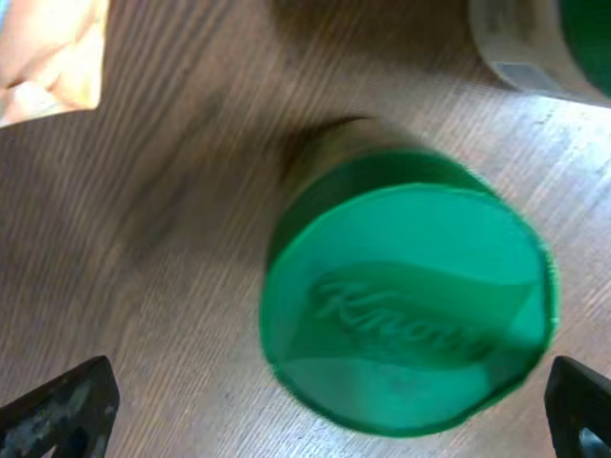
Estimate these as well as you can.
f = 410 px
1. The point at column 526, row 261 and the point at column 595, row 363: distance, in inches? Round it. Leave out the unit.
6
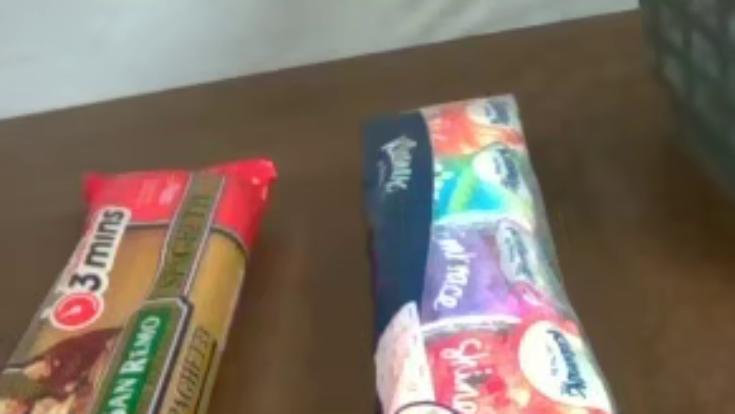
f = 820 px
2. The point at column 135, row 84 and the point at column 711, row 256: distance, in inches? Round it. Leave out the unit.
16
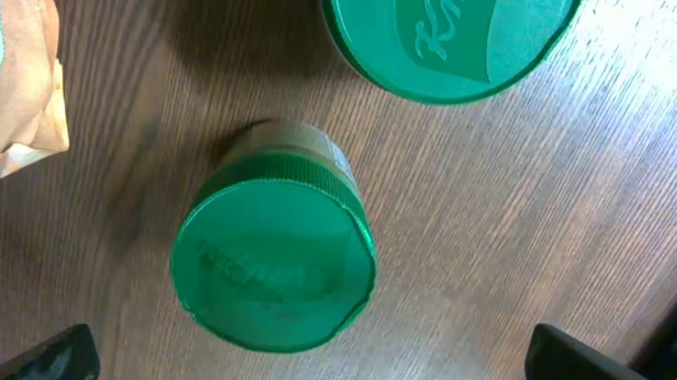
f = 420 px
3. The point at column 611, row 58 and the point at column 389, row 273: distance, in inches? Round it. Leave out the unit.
6
